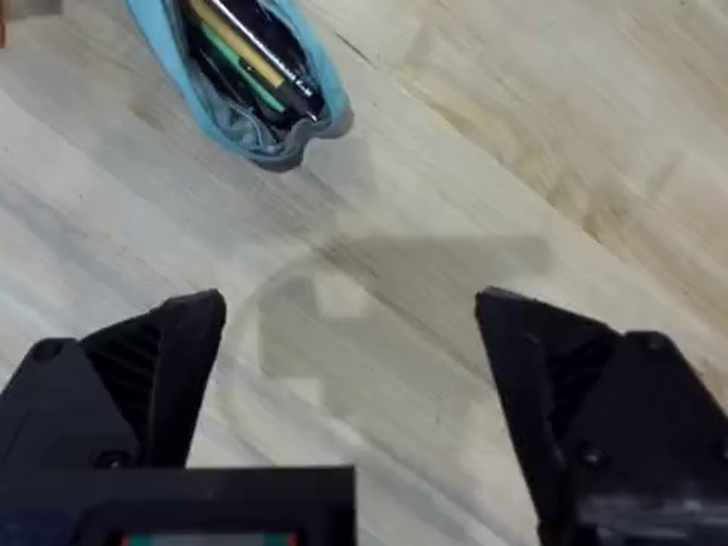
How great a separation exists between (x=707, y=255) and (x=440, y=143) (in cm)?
22.1

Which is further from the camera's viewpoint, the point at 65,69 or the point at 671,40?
the point at 671,40

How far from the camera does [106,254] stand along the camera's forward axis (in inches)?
15.83

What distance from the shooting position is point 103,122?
39.5cm

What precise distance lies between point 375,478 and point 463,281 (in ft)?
0.54

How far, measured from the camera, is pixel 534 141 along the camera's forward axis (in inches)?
16.37

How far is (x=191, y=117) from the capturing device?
1.311 feet

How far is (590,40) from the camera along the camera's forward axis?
1.356 ft

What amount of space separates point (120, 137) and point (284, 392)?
22.3cm

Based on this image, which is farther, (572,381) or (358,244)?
(358,244)

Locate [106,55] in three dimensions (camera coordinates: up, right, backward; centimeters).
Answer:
(15.7, -18.6, -39.2)

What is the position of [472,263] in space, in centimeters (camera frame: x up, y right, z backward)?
(0.7, 8.1, -41.9)

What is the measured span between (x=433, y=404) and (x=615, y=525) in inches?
13.17

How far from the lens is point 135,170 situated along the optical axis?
399 millimetres

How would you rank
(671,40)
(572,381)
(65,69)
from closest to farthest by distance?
(572,381)
(65,69)
(671,40)

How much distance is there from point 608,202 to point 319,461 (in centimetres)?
29.4

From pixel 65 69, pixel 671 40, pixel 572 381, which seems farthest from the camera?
pixel 671 40

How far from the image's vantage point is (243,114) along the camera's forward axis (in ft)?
1.17

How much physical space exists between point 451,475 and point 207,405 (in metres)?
0.19

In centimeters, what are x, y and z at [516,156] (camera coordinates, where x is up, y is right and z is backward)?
(8.7, 11.3, -41.6)

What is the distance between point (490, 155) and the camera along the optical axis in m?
0.41

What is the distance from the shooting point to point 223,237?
0.41 m
